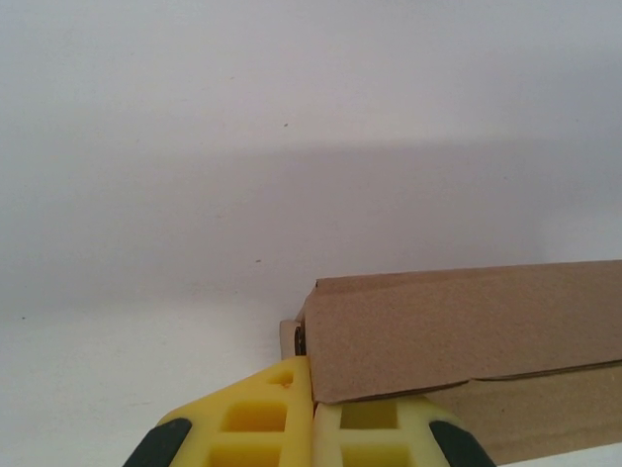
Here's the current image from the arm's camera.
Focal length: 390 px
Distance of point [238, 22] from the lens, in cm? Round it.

22 cm

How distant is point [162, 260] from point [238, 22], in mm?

138 mm

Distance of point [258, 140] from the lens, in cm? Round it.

21 cm

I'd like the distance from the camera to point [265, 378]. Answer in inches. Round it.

3 in

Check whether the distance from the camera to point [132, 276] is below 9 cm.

no

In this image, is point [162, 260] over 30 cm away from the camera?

no

